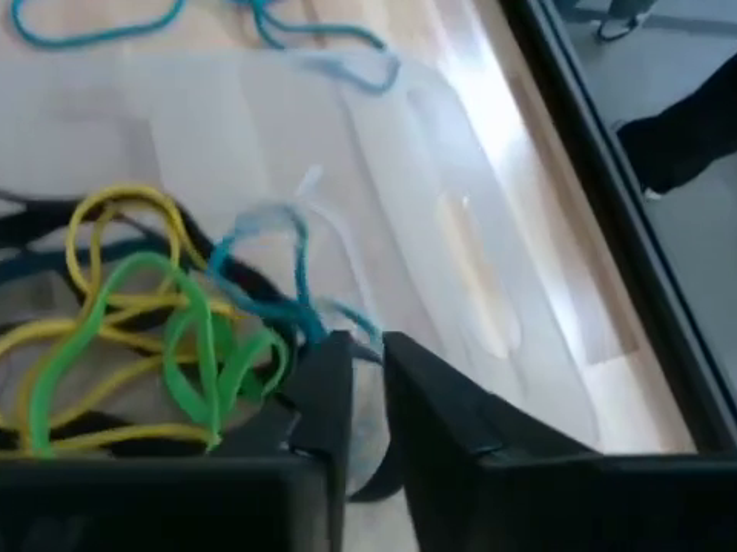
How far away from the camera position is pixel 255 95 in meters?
0.224

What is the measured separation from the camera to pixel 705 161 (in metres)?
1.501

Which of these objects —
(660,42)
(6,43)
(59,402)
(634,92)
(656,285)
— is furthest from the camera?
(660,42)

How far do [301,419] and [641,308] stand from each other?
10.49 inches

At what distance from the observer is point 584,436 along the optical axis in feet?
0.791

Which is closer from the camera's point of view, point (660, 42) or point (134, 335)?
point (134, 335)

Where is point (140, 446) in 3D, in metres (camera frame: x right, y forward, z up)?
(-0.063, 0.132, -0.047)

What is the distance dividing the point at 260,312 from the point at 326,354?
0.227 feet

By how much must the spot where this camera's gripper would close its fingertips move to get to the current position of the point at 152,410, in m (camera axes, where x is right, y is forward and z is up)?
(-0.066, 0.033, -0.021)

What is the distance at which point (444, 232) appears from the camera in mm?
245

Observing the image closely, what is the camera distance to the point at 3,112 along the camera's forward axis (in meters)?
0.173

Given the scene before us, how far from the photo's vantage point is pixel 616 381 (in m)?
0.262

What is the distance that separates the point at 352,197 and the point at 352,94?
0.190 feet

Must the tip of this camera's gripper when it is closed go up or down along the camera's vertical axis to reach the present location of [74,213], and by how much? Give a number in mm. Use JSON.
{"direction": "up", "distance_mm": 36}

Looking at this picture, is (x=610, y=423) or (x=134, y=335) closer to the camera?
(x=134, y=335)

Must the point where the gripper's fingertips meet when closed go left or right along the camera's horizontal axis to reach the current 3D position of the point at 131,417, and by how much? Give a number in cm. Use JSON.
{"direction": "left", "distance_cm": 7.0}

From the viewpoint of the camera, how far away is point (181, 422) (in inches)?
5.70

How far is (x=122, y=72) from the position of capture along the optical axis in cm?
19.9

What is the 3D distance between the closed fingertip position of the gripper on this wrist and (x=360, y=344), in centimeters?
9.4

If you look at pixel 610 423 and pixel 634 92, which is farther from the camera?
pixel 634 92

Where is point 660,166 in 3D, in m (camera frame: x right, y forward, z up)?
(0.867, 1.551, 0.327)

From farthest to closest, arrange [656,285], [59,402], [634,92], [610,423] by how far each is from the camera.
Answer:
[634,92] → [656,285] → [610,423] → [59,402]

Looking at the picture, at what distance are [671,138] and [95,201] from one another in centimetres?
169.2

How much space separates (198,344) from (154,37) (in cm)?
14.9

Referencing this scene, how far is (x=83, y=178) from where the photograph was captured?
178 mm

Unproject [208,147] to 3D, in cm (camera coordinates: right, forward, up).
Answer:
(-6.8, 20.5, 5.4)

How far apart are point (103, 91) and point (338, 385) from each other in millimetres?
179
